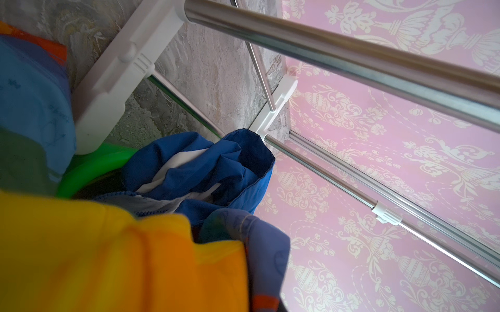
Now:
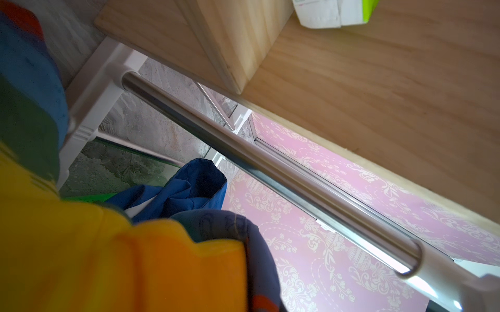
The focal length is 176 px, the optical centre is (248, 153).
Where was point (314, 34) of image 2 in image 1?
out of view
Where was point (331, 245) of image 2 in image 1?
[377, 251]
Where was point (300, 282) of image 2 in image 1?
[339, 290]
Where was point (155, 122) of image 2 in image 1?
[202, 84]
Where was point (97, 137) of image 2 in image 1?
[152, 76]
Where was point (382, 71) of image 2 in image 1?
out of view
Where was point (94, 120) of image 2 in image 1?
[152, 52]
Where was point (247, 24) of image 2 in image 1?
out of view
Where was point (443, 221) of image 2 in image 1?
out of view
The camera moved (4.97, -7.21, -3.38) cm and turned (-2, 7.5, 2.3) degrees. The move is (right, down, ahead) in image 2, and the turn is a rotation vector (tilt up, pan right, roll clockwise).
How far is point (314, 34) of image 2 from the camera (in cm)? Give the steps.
Match in image 1: out of view, so can't triangulate
Depth by eye: about 12.4 cm
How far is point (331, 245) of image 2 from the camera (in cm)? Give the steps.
Match in image 1: (377, 251)
Lens distortion: small, but non-square pixels can throw off triangulation
Depth by eye: about 81.0 cm
